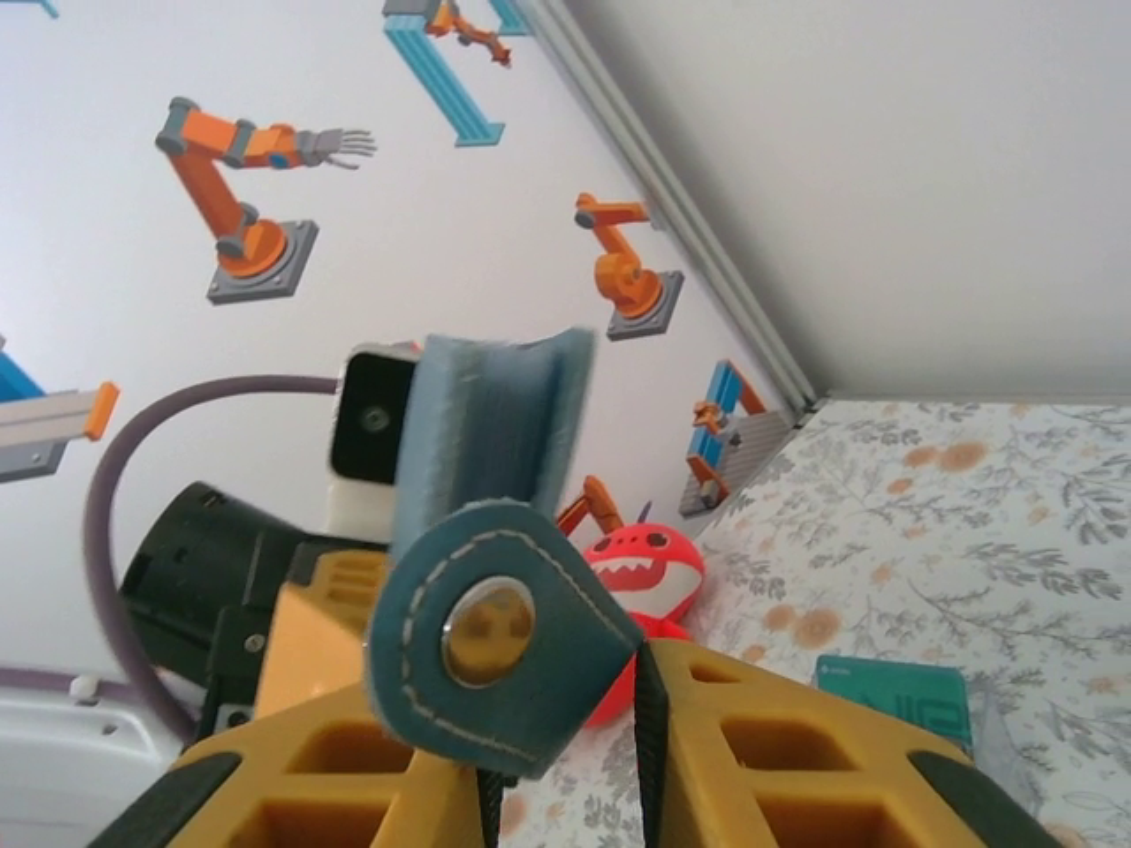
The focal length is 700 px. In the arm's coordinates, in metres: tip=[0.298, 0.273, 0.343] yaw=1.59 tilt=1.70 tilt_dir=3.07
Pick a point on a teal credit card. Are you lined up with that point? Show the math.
Teal credit card: at (925, 696)
Spot straight below the gripper: below the picture
Offset right in the picture ≈ 0.044 m
Offset up in the picture ≈ 0.228 m
Picture right, in the arm's axes = (cos(yaw), sin(yaw)) = (cos(1.59), sin(1.59)) = (-0.019, 1.000)
Picture up, in the arm's axes = (-sin(yaw), cos(yaw)) = (-1.000, -0.019)
Move = offset right * picture right + offset up * picture up = 0.044 * (-0.019, 1.000) + 0.228 * (-1.000, -0.019) = (-0.229, 0.040) m
New position = tip + move = (0.298, 0.273) + (-0.229, 0.040) = (0.069, 0.313) m
Distance to move = sqrt((-0.229)^2 + 0.040^2) = 0.232 m
Lined up (within 0.02 m)? 0.232 >= 0.02, so no
